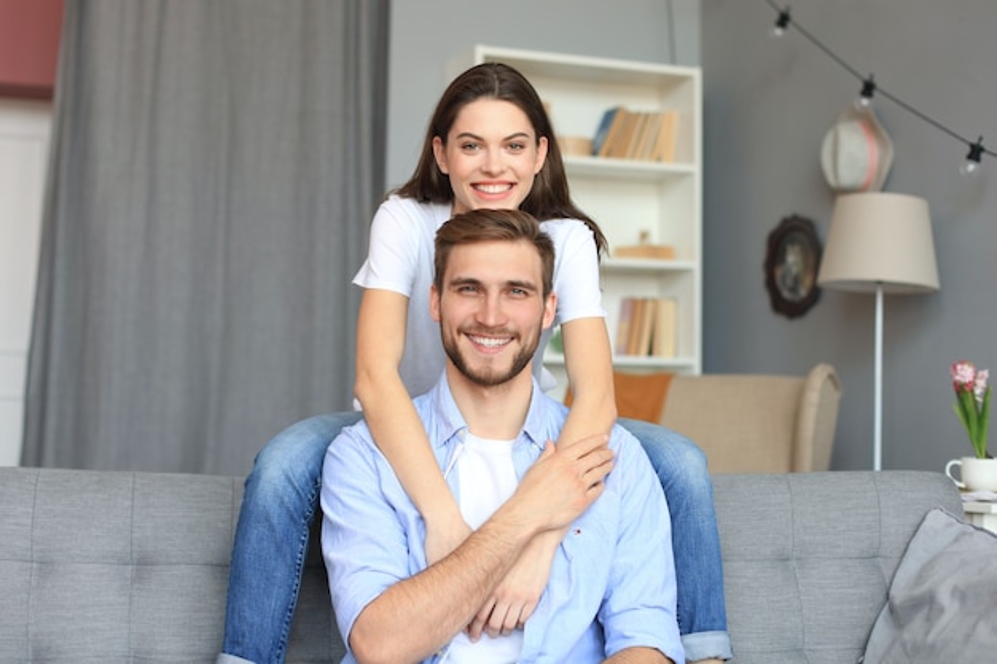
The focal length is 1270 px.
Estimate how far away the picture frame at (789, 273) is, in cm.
452.3
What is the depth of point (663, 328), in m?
4.973
